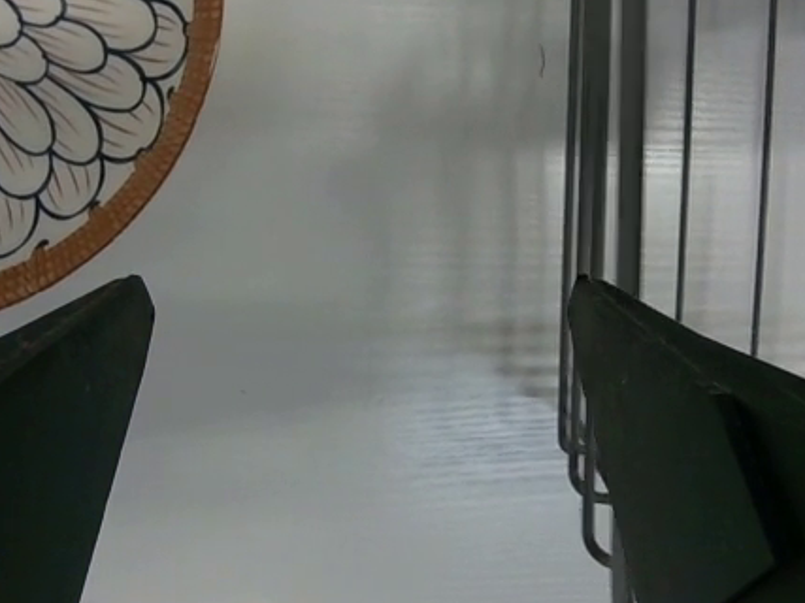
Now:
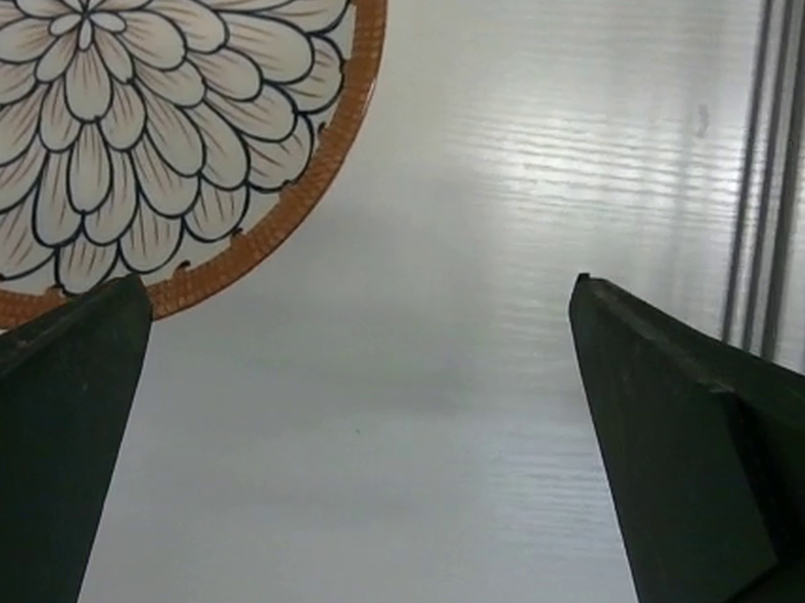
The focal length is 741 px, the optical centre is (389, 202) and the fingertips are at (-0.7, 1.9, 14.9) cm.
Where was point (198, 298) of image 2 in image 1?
[59, 275]
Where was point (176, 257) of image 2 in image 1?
[33, 237]
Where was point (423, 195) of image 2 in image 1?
[279, 151]
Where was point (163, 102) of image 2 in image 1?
[2, 80]
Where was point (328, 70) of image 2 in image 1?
[172, 34]
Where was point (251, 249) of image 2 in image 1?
[110, 220]
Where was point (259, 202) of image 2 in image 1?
[114, 173]
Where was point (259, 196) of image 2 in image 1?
[114, 167]
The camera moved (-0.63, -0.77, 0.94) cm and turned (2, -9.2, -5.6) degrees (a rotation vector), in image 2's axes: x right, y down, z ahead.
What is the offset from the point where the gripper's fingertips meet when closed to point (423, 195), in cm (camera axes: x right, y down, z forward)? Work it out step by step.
Same point in image 1: (279, 151)
Lens distortion: small
Corrected for the turn = (279, 151) rotated by (-2, 9.2, 5.6) degrees = (403, 173)
Shift in y = 173 - 195 = -22 px
Pixels from centre = 173 - 202 = -29 px
Depth = (focal length * move down - pixels from centre * move ahead) / shift = (741 * (-0.77) - (-29) * 0.94) / (-22) = (-570.57 - (-27.26)) / (-22) = -543.31 / (-22) = 24.7 cm
Right of the camera = (x - centre x) * depth / focal length = (423 - 389) * 24.7 / 741 = 1.1 cm
Down from the camera = (y - centre y) * depth / focal length = (195 - 202) * 24.7 / 741 = -0.2 cm
From the fingertips = (right, down, depth) - fingertips = (1.1, -0.2, 24.7) - (-0.7, 1.9, 14.9) = (1.8, -2.1, 9.8) cm
Between the fingers? no
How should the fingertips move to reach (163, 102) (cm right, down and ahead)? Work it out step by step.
Same point in image 1: (2, 80)
Lens distortion: small
Corrected for the turn = (2, 80) rotated by (-2, 9.2, 5.6) degrees = (156, 84)
Shift in y = 84 - 102 = -18 px
Pixels from centre = 84 - 202 = -118 px
Depth = (focal length * move down - pixels from centre * move ahead) / shift = (741 * (-0.77) - (-118) * 0.94) / (-18) = (-570.57 - (-110.92)) / (-18) = -459.65 / (-18) = 25.5 cm
Right of the camera = (x - centre x) * depth / focal length = (163 - 389) * 25.5 / 741 = -7.8 cm
Down from the camera = (y - centre y) * depth / focal length = (102 - 202) * 25.5 / 741 = -3.4 cm
From the fingertips = (right, down, depth) - fingertips = (-7.8, -3.4, 25.5) - (-0.7, 1.9, 14.9) = (-7.1, -5.3, 10.6) cm
Between the fingers? no
